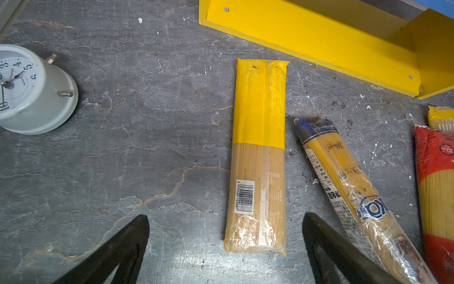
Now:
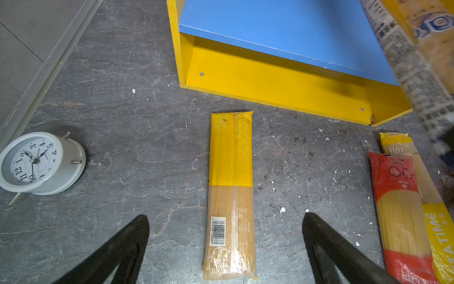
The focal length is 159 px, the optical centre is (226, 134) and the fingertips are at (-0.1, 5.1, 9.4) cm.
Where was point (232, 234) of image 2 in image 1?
[261, 202]
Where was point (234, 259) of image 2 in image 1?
[263, 231]
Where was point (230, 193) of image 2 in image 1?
[260, 153]
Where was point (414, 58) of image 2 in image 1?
out of view
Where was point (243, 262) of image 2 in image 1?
[274, 234]
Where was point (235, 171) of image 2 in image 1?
[267, 129]
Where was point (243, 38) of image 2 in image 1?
out of view
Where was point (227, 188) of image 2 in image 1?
[257, 148]
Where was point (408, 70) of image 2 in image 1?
out of view
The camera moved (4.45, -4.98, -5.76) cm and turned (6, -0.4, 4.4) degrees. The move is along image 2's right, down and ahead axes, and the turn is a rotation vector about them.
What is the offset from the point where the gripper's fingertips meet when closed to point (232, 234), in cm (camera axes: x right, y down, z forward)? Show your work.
Same point in image 1: (261, 202)
Lens distortion: small
Without the rotation = (261, 202) rotated by (-6, 0.4, -4.4) degrees = (270, 220)
Disparity in x = 270 - 232 = 38 px
Pixels from centre = 270 - 226 = 44 px
Depth = (focal length · move right - pixels from centre · move ahead) / disparity = (159 · 4.45 - 44 · (-5.76)) / 38 = (707.55 - (-253.44)) / 38 = 960.99 / 38 = 25.3 cm
Right of the camera ≈ 0.9 cm
Down from the camera ≈ 14.9 cm
Offset = (right, down, depth) - fingertips = (0.9, 14.9, 25.3) - (-0.1, 5.1, 9.4) = (1.0, 9.8, 15.9) cm
Would the fingertips close on that exact spot? no
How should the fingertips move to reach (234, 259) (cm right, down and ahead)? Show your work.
Same point in image 1: (263, 231)
Lens distortion: small
Without the rotation = (263, 231) rotated by (-6, 0.4, -4.4) degrees = (275, 252)
Disparity in x = 275 - 234 = 41 px
Pixels from centre = 275 - 226 = 49 px
Depth = (focal length · move right - pixels from centre · move ahead) / disparity = (159 · 4.45 - 49 · (-5.76)) / 41 = (707.55 - (-282.24)) / 41 = 989.79 / 41 = 24.1 cm
Right of the camera ≈ 1.1 cm
Down from the camera ≈ 17.8 cm
Offset = (right, down, depth) - fingertips = (1.1, 17.8, 24.1) - (-0.1, 5.1, 9.4) = (1.2, 12.7, 14.7) cm
Would the fingertips close on that exact spot? no
